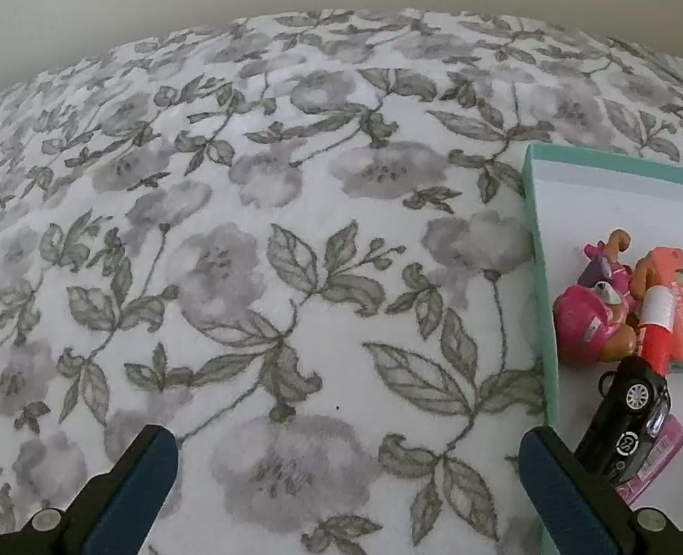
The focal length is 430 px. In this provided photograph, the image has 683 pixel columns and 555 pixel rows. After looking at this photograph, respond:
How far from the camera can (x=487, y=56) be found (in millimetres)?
351

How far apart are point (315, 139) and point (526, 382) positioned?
21.8 cm

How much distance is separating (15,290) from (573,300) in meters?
0.378

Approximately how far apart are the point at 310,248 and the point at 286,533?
0.511 ft

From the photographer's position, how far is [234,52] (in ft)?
1.348

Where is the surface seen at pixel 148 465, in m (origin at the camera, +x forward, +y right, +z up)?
(0.088, -0.047, -0.044)

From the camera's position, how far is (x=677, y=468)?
151 mm

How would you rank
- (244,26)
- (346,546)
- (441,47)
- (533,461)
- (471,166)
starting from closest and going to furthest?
(533,461)
(346,546)
(471,166)
(441,47)
(244,26)

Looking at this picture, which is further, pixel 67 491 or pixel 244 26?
pixel 244 26

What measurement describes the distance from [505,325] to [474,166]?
117 mm

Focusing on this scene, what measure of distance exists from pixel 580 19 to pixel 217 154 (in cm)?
46.4

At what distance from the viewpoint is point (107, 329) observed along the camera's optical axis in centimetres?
23.8

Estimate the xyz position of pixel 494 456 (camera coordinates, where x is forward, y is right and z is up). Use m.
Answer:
(0.175, 0.070, -0.081)

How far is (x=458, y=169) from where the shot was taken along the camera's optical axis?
0.273 m

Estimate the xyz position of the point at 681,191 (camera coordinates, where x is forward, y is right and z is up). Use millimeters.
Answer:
(230, 240, 67)

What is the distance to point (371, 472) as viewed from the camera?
0.179 m

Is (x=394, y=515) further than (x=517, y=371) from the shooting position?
No

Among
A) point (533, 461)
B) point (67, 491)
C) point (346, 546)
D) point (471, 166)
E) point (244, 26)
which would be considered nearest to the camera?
point (533, 461)

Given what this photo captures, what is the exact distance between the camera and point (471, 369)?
7.88 inches

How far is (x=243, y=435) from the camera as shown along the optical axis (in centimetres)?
19.5

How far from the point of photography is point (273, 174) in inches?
11.43

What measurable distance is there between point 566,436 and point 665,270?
109mm

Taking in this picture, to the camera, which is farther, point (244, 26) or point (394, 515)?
point (244, 26)
